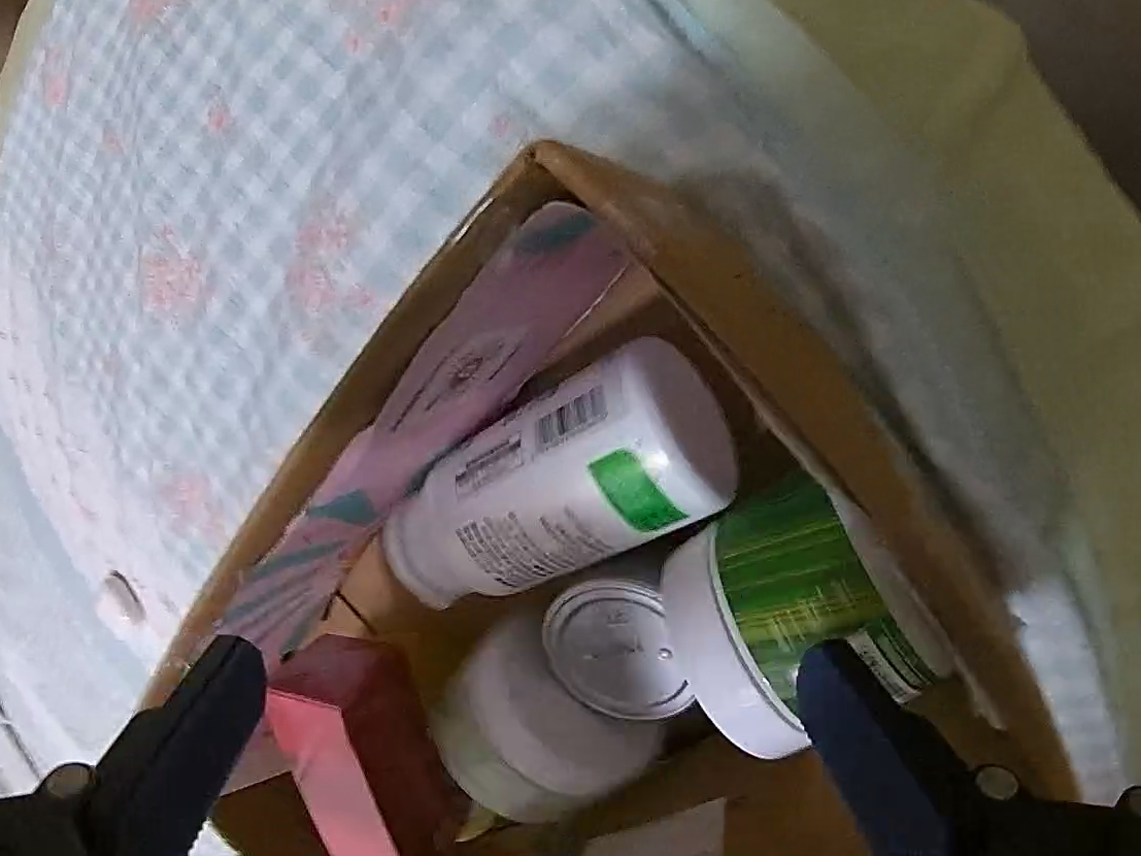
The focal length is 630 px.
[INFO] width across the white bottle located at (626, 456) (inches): 2
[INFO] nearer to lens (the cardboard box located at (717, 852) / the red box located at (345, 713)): cardboard box
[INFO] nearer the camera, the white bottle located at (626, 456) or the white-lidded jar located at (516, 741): white bottle
